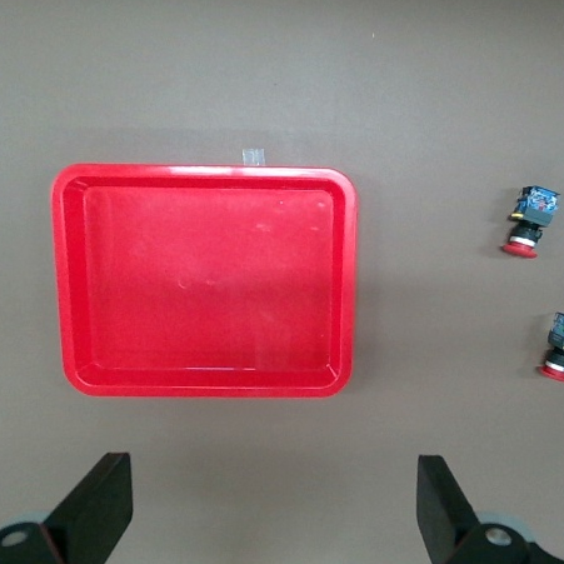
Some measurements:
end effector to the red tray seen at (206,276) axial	406 millimetres
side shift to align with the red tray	106 millimetres left
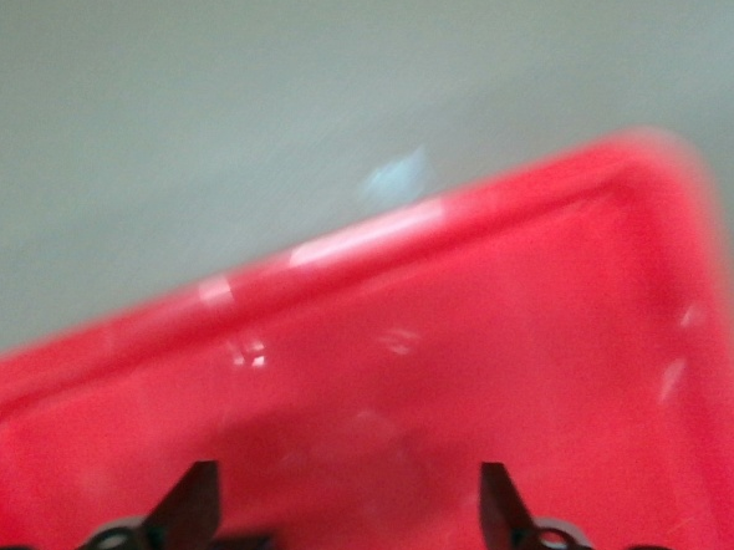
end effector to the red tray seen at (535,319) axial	61 millimetres
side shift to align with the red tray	81 millimetres right
